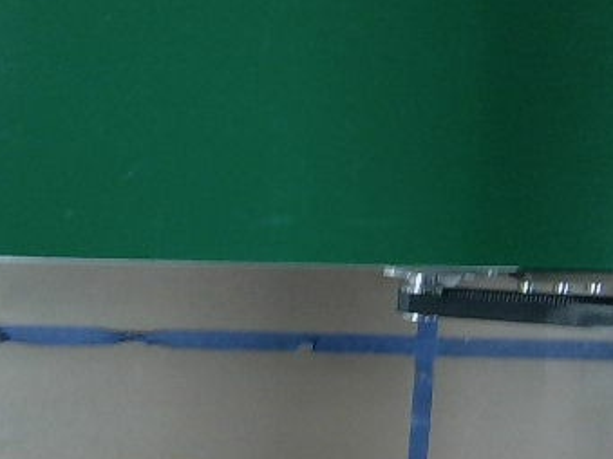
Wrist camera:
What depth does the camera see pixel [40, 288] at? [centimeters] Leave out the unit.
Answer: 40.0
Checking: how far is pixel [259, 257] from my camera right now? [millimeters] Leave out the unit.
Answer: 334
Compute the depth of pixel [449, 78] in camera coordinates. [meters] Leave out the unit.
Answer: 0.337
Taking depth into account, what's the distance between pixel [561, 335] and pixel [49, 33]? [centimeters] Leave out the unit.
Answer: 28.3
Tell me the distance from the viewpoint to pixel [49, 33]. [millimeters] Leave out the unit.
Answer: 318
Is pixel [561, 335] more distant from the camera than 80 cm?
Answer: No
